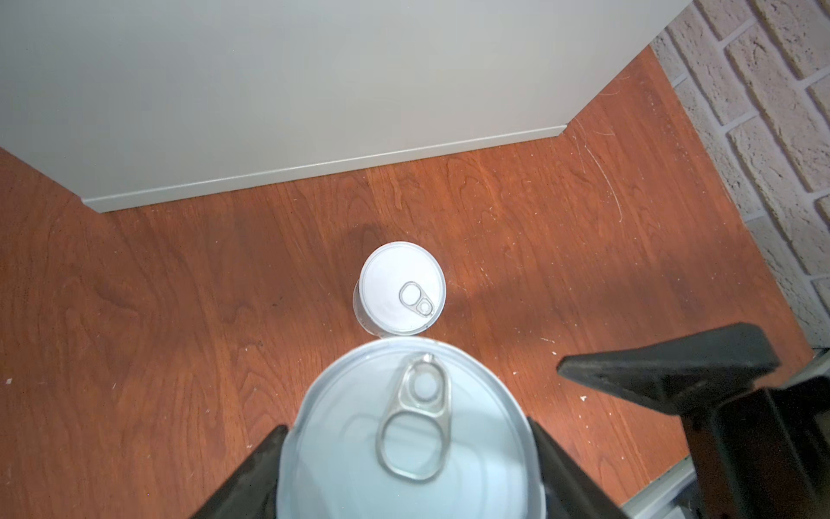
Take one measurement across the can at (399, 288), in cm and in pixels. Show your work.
True size ≈ 7.9 cm
Edges: (353, 291), (446, 285)
Size in the image = √((446 − 353)² + (291 − 285)²) = 93 px
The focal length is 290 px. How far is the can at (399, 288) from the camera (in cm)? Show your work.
Depth = focal length × true size / size in the image = 290 × 7.9 / 93 = 24.6 cm
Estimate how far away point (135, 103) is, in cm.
18.2
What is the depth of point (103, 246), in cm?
25.3
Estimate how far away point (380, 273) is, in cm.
24.4
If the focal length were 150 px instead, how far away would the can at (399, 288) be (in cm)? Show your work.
Depth = focal length × true size / size in the image = 150 × 7.9 / 93 = 12.7 cm
